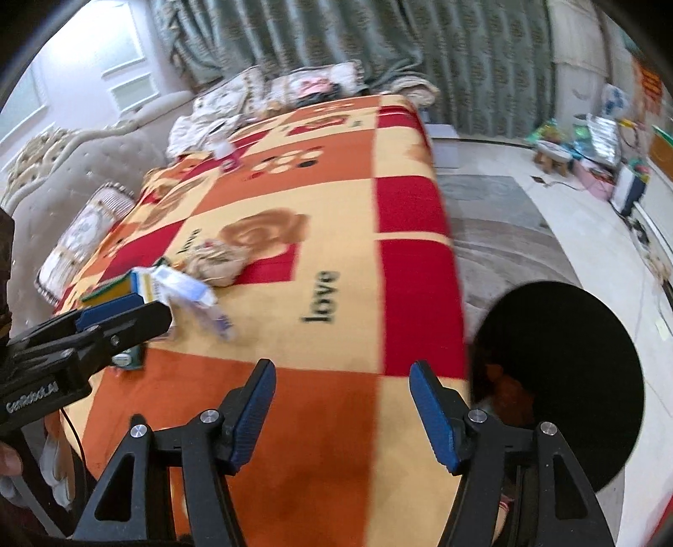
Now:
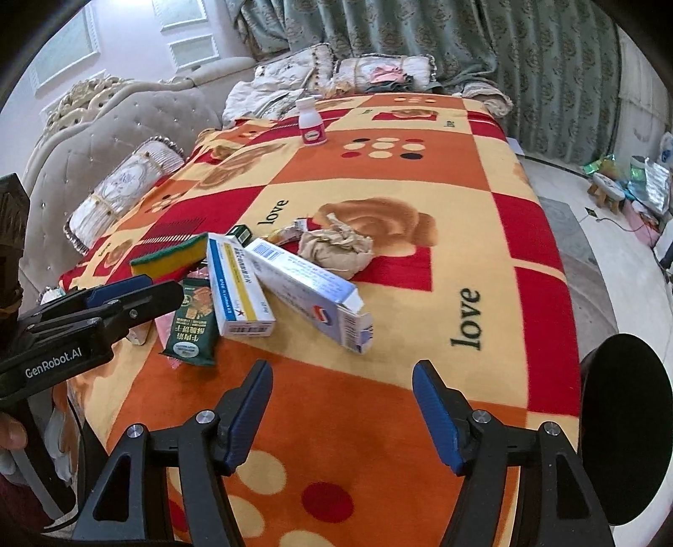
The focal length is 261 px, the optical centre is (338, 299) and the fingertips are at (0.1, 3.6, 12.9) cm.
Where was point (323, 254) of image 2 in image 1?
[205, 267]
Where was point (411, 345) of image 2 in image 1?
[270, 328]
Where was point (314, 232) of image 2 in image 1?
[197, 252]
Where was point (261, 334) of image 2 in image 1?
[168, 338]
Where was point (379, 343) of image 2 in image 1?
[245, 331]
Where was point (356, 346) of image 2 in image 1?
[221, 335]
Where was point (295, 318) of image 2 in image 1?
[192, 322]
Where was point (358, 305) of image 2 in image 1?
[209, 301]
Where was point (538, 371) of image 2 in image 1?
[398, 336]
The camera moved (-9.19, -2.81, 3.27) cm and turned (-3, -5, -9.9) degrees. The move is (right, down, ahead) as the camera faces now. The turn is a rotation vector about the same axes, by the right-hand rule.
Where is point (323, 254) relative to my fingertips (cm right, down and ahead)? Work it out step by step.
Same point in image 1: (205, 267)
Lens distortion: too large to triangulate
Estimated depth ≈ 20.7 cm
Right of the camera = (x - centre x) * depth / focal length = (323 - 338) * 20.7 / 261 = -1.2 cm
Down from the camera = (y - centre y) * depth / focal length = (254 - 299) * 20.7 / 261 = -3.6 cm
From the fingertips = (right, down, depth) - fingertips = (-1.2, -3.6, 20.7) - (0.1, 3.6, 12.9) = (-1.3, -7.2, 7.8) cm
Between the fingers? no
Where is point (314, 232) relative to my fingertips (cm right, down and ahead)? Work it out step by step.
Same point in image 1: (197, 252)
Lens distortion: too large to triangulate
Estimated depth ≈ 20.8 cm
Right of the camera = (x - centre x) * depth / focal length = (314 - 338) * 20.8 / 261 = -1.9 cm
Down from the camera = (y - centre y) * depth / focal length = (232 - 299) * 20.8 / 261 = -5.3 cm
From the fingertips = (right, down, depth) - fingertips = (-1.9, -5.3, 20.8) - (0.1, 3.6, 12.9) = (-2.0, -8.9, 7.9) cm
Between the fingers? no
